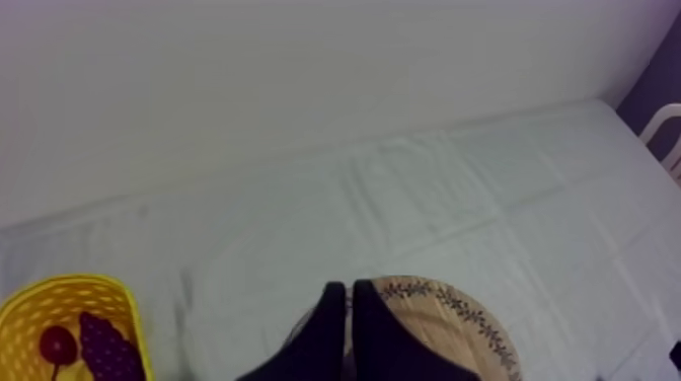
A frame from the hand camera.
Question: What's the camera depth reading for the basket @ (127, 305)? Use mm. Just the number.
Answer: 374

Question: What is the distance between the camera and pixel (125, 338)? Use mm. Just the number.
Answer: 395

Question: How far away from the viewer does pixel (351, 259) sit? Use mm. Just the number.
Answer: 560

Question: Can you tell how far pixel (127, 80) is from the camera? Use mm. Just the number.
Answer: 410

Question: Please compute the straight-line distance between the basket @ (127, 305) and pixel (351, 259). Use mm. Just the number.
Answer: 313

Question: Taking 290mm as the threshold, is pixel (370, 250) beyond it from the camera?
Answer: yes

Question: Estimate the camera's range to pixel (505, 26). Use mm. Just the number.
Answer: 582

